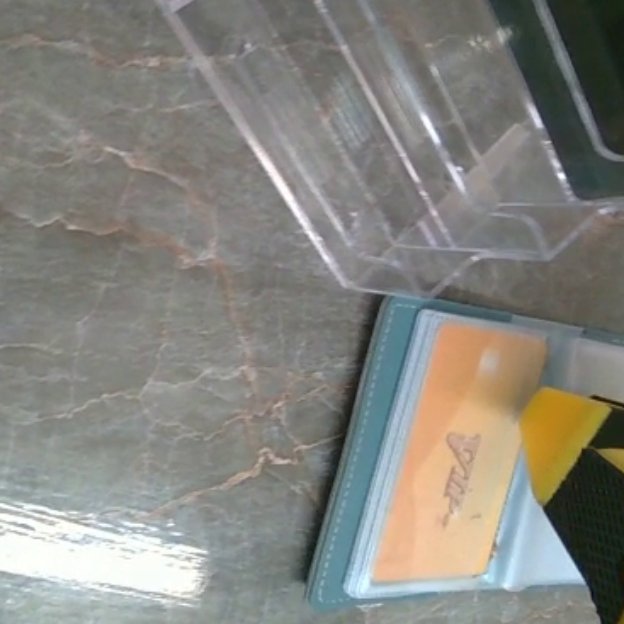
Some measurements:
The orange card at x=482, y=380 sits on which side of the fingers, left or right? Answer in a sentence. For the orange card at x=482, y=380, it's right.
How far forward is the orange card at x=482, y=380, measured from the fingertips along where the gripper points? Answer in a sentence. That'd be 110 mm.
